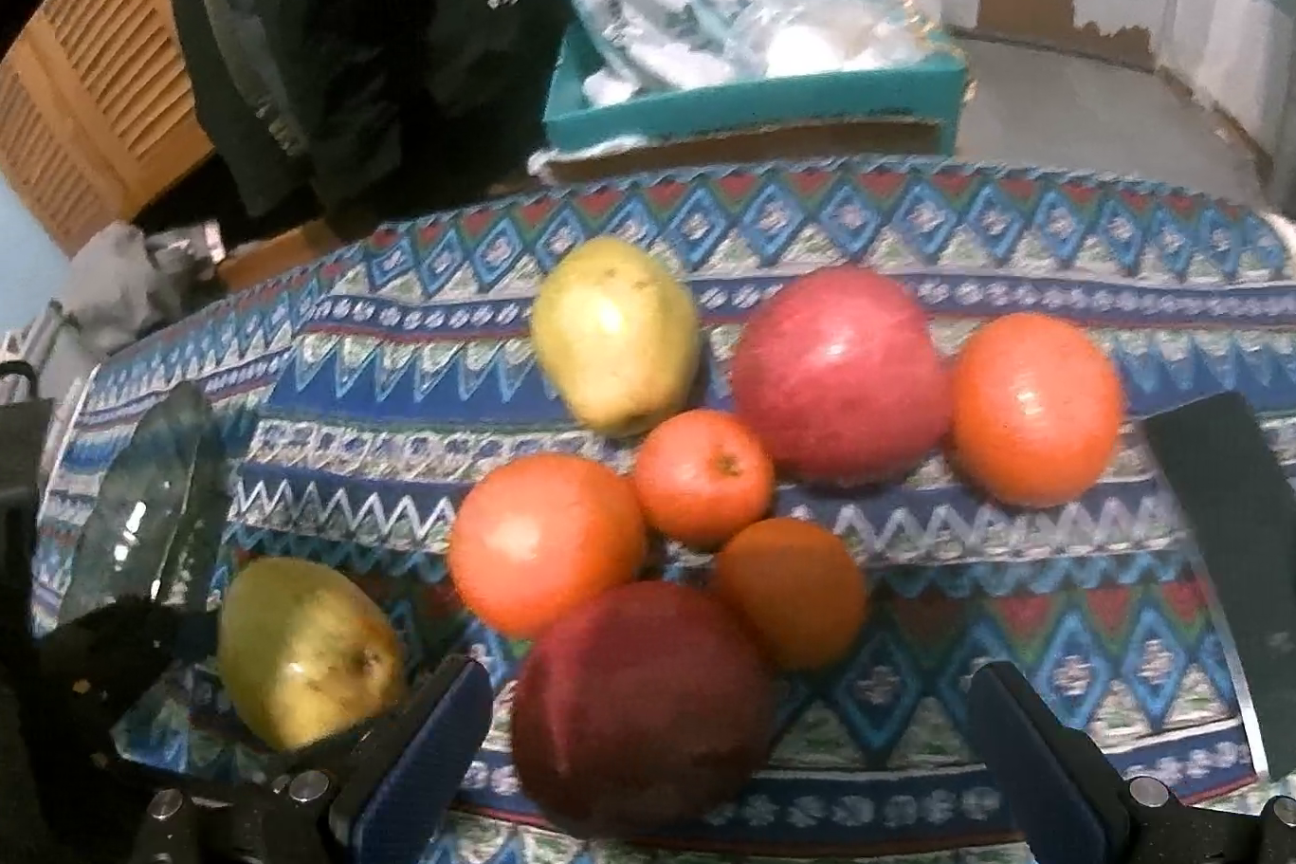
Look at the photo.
A graduated filter darkens the photo progressively toward its top edge. Which of the red apple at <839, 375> or the small orange at <787, 576> gets darkened more?
[A] the small orange
[B] the red apple
B
Suppose a robot drags the teal bin at <923, 92> a little to the right. Relative to the image, is that toward the centre or away from the centre?
[A] toward the centre
[B] away from the centre
B
If the photo is revealed on screen with a downward wipe, which of the small orange at <787, 576> or the red apple shows up first?
[A] the small orange
[B] the red apple
B
Sweeping the red apple away from the yellow-green pear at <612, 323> means moving it which way in the image, right or left?
[A] left
[B] right
B
If I put my fingers on the left side of the red apple, from the camera's view, are they between the red apple and the yellow-green pear?
[A] no
[B] yes
B
